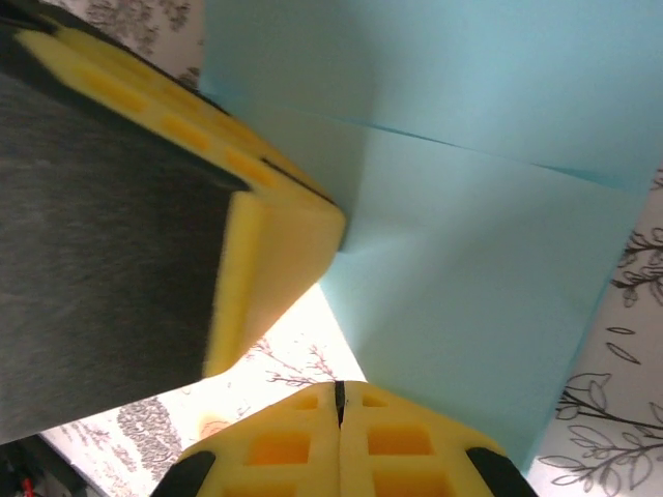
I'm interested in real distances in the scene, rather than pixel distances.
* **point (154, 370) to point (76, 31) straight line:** 6 centimetres
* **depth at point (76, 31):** 7 centimetres
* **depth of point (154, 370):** 7 centimetres
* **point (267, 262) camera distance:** 7 centimetres
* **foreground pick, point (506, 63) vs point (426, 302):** Point (506, 63)
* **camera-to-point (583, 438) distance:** 8 centimetres
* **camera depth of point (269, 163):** 8 centimetres
